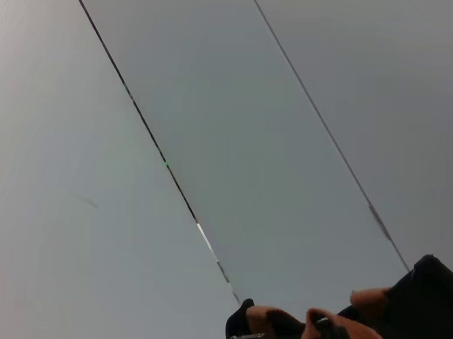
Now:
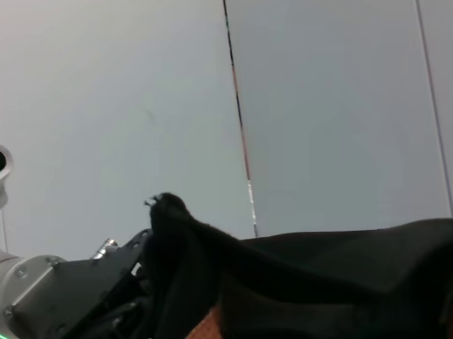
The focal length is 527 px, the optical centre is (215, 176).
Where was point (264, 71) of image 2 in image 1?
[175, 127]
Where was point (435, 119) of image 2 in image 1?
[324, 125]
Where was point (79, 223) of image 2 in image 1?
[57, 321]
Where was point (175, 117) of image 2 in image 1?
[112, 193]
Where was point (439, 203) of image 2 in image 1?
[354, 191]
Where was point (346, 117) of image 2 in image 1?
[256, 144]
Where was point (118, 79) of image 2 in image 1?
[48, 179]
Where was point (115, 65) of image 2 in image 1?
[41, 168]
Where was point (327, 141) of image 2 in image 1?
[249, 169]
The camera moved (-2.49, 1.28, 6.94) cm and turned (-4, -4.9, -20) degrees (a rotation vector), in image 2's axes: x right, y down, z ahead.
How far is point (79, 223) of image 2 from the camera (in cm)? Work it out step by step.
Same point in image 1: (57, 321)
Lens distortion: small
Corrected for the turn = (57, 321) rotated by (4, 4.9, 20) degrees = (74, 227)
Parallax in x = 74 - 79 = -5 px, too small to triangulate
Estimated depth: about 77.7 cm
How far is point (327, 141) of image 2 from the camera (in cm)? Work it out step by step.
Same point in image 1: (249, 169)
Lens distortion: small
Corrected for the turn = (249, 169) rotated by (4, 4.9, 20) degrees = (301, 153)
Parallax in x = 301 - 327 = -26 px
Pixels from centre = 301 - 215 = 86 px
Depth = (focal length * move right - pixels from centre * move ahead) / parallax = (527 * (-2.49) - 86 * 6.94) / (-26) = (-1312.23 - 596.84) / (-26) = -1909.07 / (-26) = 73.4 cm
